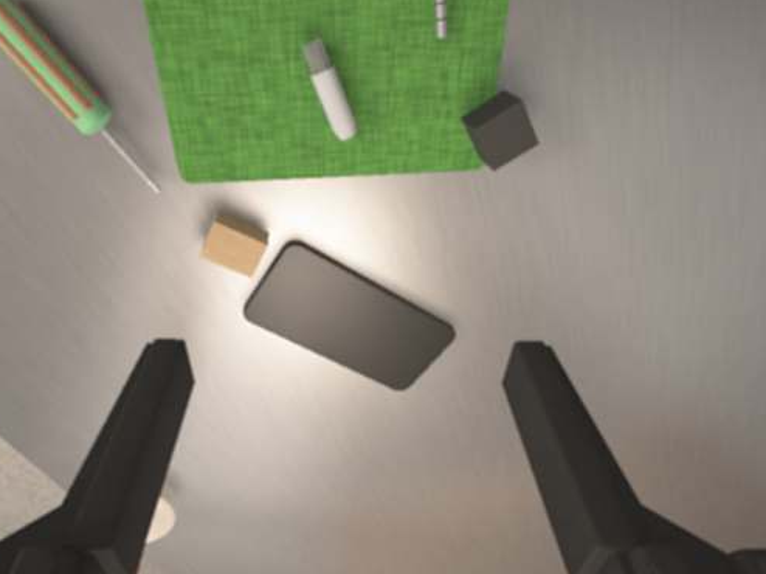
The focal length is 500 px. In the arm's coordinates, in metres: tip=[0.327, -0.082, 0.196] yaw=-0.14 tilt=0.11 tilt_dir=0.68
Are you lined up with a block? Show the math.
Block: pixel (234, 244)
Going straight down, the gripper lands at: (312, 111)
Gap right in the picture ≈ -0.052 m
Gap up in the picture ≈ -0.078 m
Picture right, in the arm's axes = (cos(yaw), sin(yaw)) = (cos(-0.14), sin(-0.14)) = (0.990, -0.140)
Picture up, in the arm's axes = (-sin(yaw), cos(yaw)) = (0.140, 0.990)
Move = gap right × picture right + gap up × picture up = -0.052 × (0.990, -0.140) + (-0.078) × (0.140, 0.990) = (-0.062, -0.070) m
New position = tip + move = (0.327, -0.082) + (-0.062, -0.070) = (0.265, -0.152) m
Distance to move = √((-0.062)² + (-0.070)²) = 0.094 m
Lined up (within 0.02 m)? 0.094 ≥ 0.02, so no
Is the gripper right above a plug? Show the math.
Plug: pixel (329, 89)
Going straight down, the gripper lands at: (312, 111)
Gap right in the picture ≈ 0.010 m
Gap up in the picture ≈ 0.015 m
Picture right, in the arm's axes = (cos(yaw), sin(yaw)) = (cos(-0.14), sin(-0.14)) = (0.990, -0.140)
Picture up, in the arm's axes = (-sin(yaw), cos(yaw)) = (0.140, 0.990)
Move = gap right × picture right + gap up × picture up = 0.010 × (0.990, -0.140) + 0.015 × (0.140, 0.990) = (0.012, 0.013) m
New position = tip + move = (0.327, -0.082) + (0.012, 0.013) = (0.339, -0.069) m
Distance to move = √(0.012² + 0.013²) = 0.018 m
Lined up (within 0.02 m)? 0.018 < 0.02, so yes
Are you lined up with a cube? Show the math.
Cube: pixel (500, 129)
Going straight down, the gripper lands at: (312, 111)
Gap right in the picture ≈ 0.108 m
Gap up in the picture ≈ -0.003 m
Picture right, in the arm's axes = (cos(yaw), sin(yaw)) = (cos(-0.14), sin(-0.14)) = (0.990, -0.140)
Picture up, in the arm's axes = (-sin(yaw), cos(yaw)) = (0.140, 0.990)
Move = gap right × picture right + gap up × picture up = 0.108 × (0.990, -0.140) + (-0.003) × (0.140, 0.990) = (0.106, -0.018) m
New position = tip + move = (0.327, -0.082) + (0.106, -0.018) = (0.433, -0.100) m
Distance to move = √(0.106² + (-0.018)²) = 0.108 m
Lined up (within 0.02 m)? 0.108 ≥ 0.02, so no
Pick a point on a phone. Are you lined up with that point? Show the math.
Phone: pixel (346, 317)
Going straight down, the gripper lands at: (312, 111)
Gap right in the picture ≈ 0.024 m
Gap up in the picture ≈ -0.147 m
Picture right, in the arm's axes = (cos(yaw), sin(yaw)) = (cos(-0.14), sin(-0.14)) = (0.990, -0.140)
Picture up, in the arm's axes = (-sin(yaw), cos(yaw)) = (0.140, 0.990)
Move = gap right × picture right + gap up × picture up = 0.024 × (0.990, -0.140) + (-0.147) × (0.140, 0.990) = (0.003, -0.149) m
New position = tip + move = (0.327, -0.082) + (0.003, -0.149) = (0.330, -0.231) m
Distance to move = √(0.003² + (-0.149)²) = 0.149 m
Lined up (within 0.02 m)? 0.149 ≥ 0.02, so no
